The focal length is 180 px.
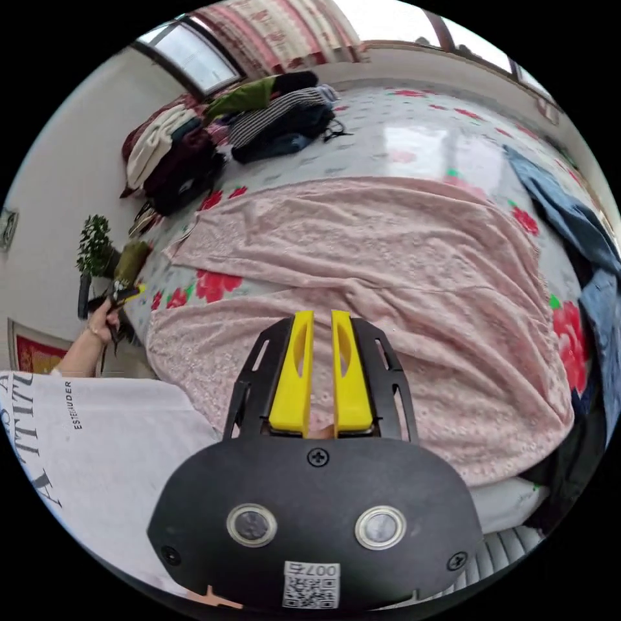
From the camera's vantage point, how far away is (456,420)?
0.633 ft

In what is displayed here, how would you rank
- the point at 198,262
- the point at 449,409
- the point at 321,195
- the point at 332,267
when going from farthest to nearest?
the point at 198,262 > the point at 321,195 > the point at 332,267 > the point at 449,409

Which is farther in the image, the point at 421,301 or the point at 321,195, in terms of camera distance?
the point at 321,195

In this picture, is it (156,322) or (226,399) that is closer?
(226,399)

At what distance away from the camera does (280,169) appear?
1.664 ft

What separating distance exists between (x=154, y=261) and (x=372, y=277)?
3.378 ft

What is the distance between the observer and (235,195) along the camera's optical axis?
557mm

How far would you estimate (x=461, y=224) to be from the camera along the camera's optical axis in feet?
0.86

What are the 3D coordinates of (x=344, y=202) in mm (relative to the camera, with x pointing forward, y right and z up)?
(367, 77, 260)

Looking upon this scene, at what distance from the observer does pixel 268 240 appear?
0.41 metres

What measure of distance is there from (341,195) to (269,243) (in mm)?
210

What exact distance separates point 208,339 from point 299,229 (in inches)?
13.24

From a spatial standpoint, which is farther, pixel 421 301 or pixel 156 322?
pixel 156 322

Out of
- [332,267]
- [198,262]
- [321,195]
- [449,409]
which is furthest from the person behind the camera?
[198,262]

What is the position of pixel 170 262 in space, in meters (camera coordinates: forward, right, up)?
(0.605, -0.586, 0.220)

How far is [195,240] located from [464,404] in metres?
0.86

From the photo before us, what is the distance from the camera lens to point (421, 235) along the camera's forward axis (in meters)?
0.29

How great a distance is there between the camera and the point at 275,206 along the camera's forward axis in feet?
1.46

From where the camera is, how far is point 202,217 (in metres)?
0.60

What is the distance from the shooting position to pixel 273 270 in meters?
0.37

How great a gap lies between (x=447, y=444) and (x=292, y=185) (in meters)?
0.69

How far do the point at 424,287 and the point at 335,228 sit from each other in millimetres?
214

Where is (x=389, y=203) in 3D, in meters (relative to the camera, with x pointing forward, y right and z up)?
(0.328, 0.171, 0.243)
